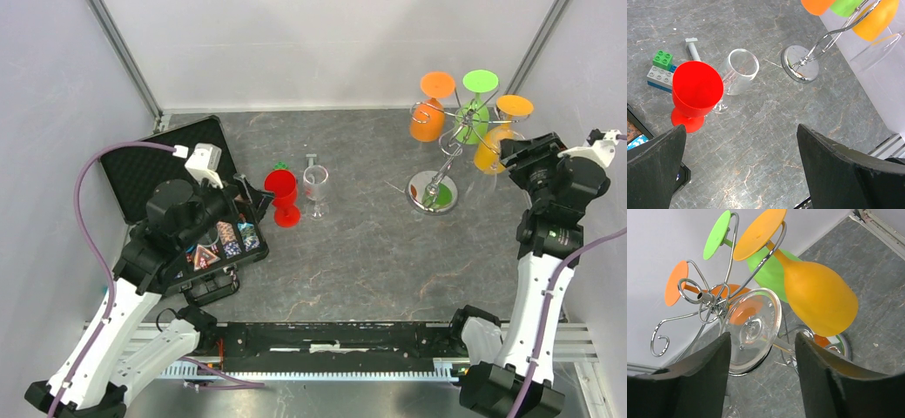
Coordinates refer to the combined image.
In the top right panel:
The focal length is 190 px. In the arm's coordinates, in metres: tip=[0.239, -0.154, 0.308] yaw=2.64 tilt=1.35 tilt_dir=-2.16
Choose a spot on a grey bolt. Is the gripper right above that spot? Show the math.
Grey bolt: pixel (693, 47)
Going straight down, the gripper lands at: (693, 170)
Error right in the picture ≈ -0.040 m
Error up in the picture ≈ 0.299 m
Picture right, in the arm's axes = (cos(yaw), sin(yaw)) = (cos(2.64), sin(2.64)) = (-0.877, 0.481)
Picture up, in the arm's axes = (-sin(yaw), cos(yaw)) = (-0.481, -0.877)
Move = error right · picture right + error up · picture up = -0.040 · (-0.877, 0.481) + 0.299 · (-0.481, -0.877) = (-0.109, -0.281) m
Target = tip + move = (0.239, -0.154) + (-0.109, -0.281) = (0.130, -0.435) m
Length of the move = √((-0.109)² + (-0.281)²) = 0.301 m
Lined up (within 0.02 m)? 0.301 ≥ 0.02, so no
